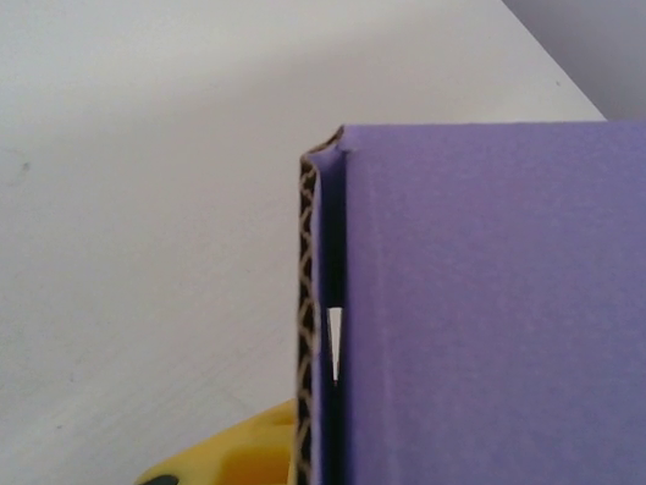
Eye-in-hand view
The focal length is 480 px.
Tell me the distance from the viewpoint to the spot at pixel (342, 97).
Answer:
Around 333mm.
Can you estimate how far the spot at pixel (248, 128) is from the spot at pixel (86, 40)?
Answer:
Looks like 97mm.
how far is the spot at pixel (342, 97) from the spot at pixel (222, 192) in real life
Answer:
Roughly 125mm.
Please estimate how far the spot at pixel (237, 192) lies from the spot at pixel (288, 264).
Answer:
About 48mm, straight-line.
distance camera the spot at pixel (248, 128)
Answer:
Close to 284mm.
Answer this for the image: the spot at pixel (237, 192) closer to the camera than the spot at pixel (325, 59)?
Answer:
yes
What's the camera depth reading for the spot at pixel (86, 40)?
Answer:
Maybe 262mm.
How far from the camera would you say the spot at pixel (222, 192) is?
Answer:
258mm from the camera.
